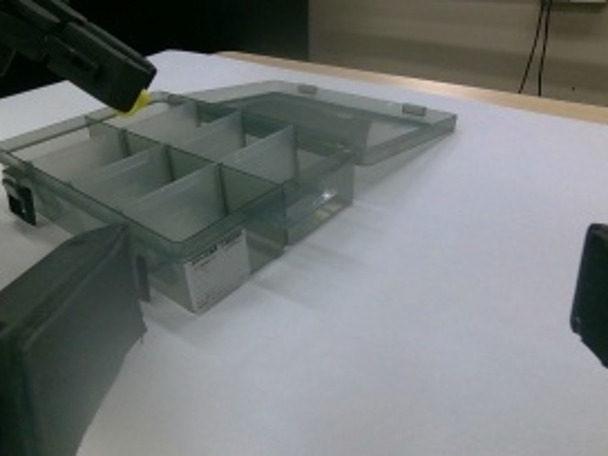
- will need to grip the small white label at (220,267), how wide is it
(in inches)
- 1.2 inches
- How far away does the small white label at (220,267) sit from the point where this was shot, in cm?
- 22.1 centimeters
